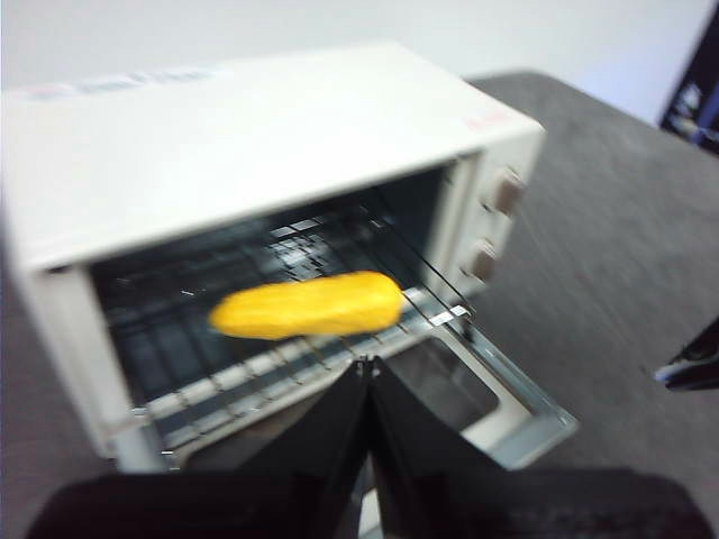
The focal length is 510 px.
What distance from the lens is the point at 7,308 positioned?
0.474 meters

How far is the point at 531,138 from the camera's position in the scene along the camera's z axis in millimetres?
396

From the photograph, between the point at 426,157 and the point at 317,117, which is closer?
the point at 426,157

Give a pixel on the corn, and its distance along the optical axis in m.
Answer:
(306, 307), 0.354 m

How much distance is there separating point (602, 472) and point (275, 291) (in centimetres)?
32.2

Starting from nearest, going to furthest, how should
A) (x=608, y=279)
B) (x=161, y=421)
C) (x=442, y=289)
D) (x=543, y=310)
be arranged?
(x=161, y=421)
(x=442, y=289)
(x=543, y=310)
(x=608, y=279)

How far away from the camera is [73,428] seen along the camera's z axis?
1.282 feet

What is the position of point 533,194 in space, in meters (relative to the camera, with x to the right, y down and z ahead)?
(0.226, -0.103, 0.700)

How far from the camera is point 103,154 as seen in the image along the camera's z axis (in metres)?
0.311

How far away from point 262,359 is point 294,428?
312mm

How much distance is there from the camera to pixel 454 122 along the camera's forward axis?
38.0 centimetres

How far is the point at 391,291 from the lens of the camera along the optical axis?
37.3 cm

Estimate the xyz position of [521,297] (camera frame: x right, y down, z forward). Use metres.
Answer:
(0.164, 0.029, 0.545)

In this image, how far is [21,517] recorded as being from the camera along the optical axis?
1.113 feet

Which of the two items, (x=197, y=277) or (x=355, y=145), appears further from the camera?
(x=197, y=277)

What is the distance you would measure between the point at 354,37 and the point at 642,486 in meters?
0.849

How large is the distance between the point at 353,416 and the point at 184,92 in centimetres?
35.6

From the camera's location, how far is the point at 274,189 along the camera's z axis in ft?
0.978
